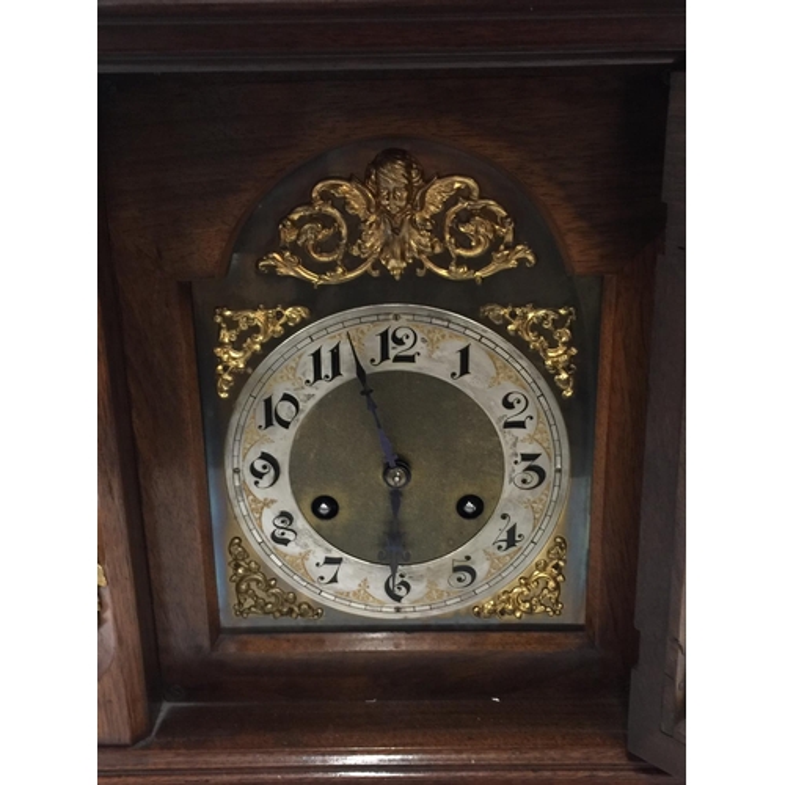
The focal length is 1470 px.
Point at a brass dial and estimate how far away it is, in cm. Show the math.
Pixel: (408, 482)
Opposite edges: (226, 454), (569, 470)
Size in the image = √((569 - 226)² + (470 - 454)²) = 343 px
True size ≈ 16.0 cm
Depth = focal length × true size / size in the image = 1470 × 16.0 / 343 = 68.6 cm
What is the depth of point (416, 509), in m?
0.694
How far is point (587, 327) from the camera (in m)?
0.667
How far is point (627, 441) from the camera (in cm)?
67.7
